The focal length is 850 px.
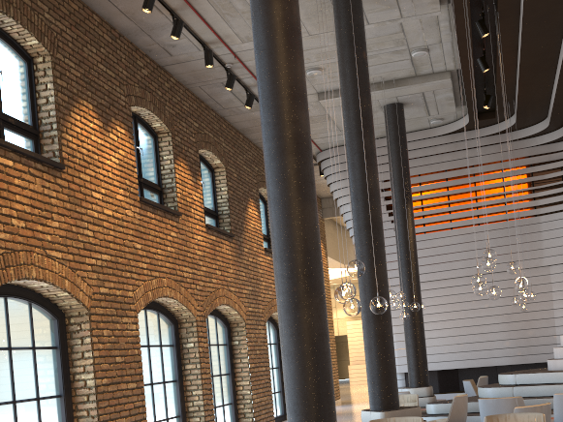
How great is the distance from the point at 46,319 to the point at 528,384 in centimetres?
736

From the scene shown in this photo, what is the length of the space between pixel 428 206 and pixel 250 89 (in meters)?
5.76

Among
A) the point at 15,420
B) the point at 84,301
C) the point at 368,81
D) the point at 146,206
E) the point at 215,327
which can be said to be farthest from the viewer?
the point at 215,327

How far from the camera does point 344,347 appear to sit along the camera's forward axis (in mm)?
46798

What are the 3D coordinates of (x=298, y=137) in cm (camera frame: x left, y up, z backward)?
(-13, 53, -656)

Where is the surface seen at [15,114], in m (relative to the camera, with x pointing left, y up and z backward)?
(2.94, 1.05, -9.63)

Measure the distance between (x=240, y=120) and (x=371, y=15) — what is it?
5.30m

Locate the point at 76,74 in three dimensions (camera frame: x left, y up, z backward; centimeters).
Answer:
(249, 163, -1065)

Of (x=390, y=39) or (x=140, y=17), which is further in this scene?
(x=390, y=39)

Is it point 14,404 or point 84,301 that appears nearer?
point 14,404

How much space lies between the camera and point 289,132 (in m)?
6.54

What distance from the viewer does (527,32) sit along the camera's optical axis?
41.9 feet

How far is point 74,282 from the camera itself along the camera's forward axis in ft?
32.0

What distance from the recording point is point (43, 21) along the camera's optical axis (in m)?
10.0

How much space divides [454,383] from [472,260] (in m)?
2.95

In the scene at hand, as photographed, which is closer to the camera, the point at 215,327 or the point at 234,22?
the point at 234,22

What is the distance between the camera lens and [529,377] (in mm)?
12780

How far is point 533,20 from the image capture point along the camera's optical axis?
12.3m

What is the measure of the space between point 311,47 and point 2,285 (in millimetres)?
6950

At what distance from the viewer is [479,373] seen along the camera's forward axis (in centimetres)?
1907

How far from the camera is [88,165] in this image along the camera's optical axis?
10.6 m

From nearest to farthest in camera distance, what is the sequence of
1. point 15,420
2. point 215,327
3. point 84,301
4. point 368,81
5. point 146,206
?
point 15,420 < point 84,301 < point 368,81 < point 146,206 < point 215,327

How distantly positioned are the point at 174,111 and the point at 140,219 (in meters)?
2.74
